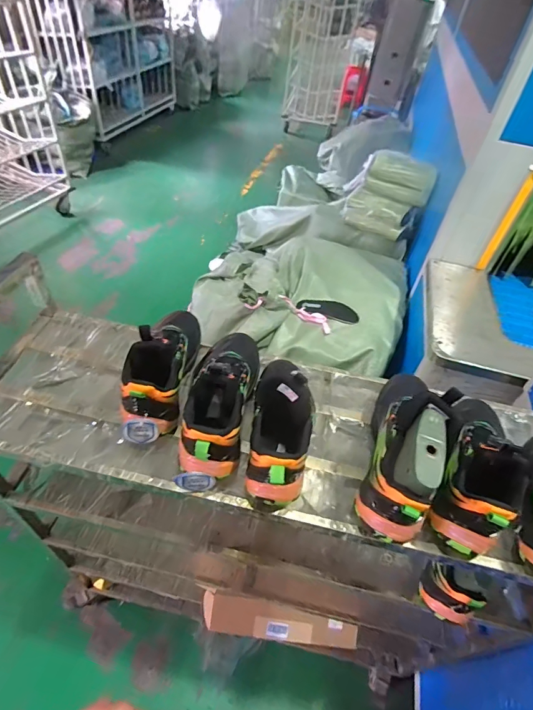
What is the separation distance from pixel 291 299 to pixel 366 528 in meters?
0.965

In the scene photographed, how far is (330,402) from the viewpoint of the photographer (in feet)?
2.237

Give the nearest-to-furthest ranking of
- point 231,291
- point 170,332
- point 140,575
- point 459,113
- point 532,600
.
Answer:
1. point 170,332
2. point 532,600
3. point 140,575
4. point 231,291
5. point 459,113

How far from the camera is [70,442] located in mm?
573

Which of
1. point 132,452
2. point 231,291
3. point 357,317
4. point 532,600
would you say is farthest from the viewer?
point 231,291

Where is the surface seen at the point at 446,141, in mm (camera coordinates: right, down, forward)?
(763, -899, 1738)

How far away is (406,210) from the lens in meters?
1.645

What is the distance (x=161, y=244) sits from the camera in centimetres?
264.4

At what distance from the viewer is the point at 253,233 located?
202.8 cm

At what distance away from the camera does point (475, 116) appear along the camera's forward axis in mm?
1520

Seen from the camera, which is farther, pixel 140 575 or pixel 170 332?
pixel 140 575

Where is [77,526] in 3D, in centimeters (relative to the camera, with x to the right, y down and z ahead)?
(-43.9, 40.1, 87.7)

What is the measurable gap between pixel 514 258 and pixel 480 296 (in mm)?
187

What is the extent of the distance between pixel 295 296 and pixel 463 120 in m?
1.021

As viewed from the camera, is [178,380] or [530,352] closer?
[178,380]

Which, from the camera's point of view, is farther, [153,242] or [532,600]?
[153,242]

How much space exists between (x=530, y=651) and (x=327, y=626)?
1.392ft

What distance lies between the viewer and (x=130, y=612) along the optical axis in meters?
1.205

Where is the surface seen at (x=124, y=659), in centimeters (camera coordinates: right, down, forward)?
(-43.1, 92.5, 112.0)

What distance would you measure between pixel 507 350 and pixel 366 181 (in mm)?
991

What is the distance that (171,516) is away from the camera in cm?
71.8

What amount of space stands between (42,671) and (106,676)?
0.689 ft

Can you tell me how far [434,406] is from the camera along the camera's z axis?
1.571 feet
